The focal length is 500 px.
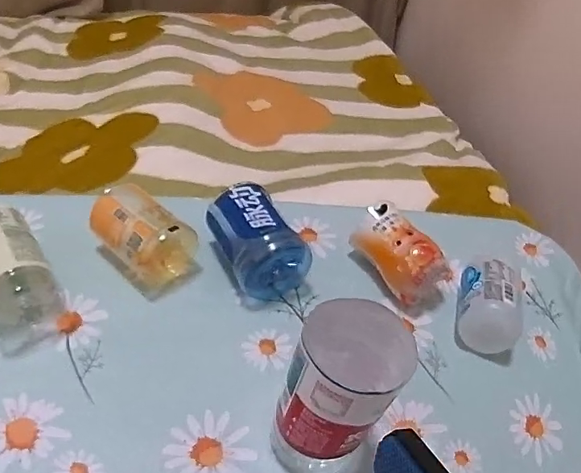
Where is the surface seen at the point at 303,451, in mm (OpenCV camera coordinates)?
(13, 131, 288)

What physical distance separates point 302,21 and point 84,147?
34.71 inches

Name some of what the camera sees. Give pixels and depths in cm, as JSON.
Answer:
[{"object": "yellow cup", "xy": [146, 238], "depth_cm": 37.6}, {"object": "daisy tablecloth", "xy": [142, 440], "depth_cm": 30.9}, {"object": "green-label cup", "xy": [13, 279], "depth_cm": 31.9}, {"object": "blue cup", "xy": [258, 242], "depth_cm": 39.1}, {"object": "white cup", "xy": [492, 303], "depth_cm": 40.0}, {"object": "orange cup", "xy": [403, 259], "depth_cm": 42.5}]

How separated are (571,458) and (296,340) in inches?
11.14

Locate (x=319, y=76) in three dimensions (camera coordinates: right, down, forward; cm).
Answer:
(8.4, -38.7, 117.4)

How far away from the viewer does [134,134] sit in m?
0.838

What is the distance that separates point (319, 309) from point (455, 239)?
0.327m

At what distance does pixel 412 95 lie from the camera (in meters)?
1.152

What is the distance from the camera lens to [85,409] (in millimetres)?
315

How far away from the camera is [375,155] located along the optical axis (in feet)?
3.030

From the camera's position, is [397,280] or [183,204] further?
[183,204]

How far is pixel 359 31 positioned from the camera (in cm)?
135.5

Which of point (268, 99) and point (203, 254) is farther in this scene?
point (268, 99)

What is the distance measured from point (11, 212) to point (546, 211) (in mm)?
1029

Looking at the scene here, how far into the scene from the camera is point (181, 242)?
39.6 cm

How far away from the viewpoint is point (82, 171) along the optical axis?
0.767 metres

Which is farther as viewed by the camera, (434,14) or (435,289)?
(434,14)

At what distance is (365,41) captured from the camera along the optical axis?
131.9 centimetres
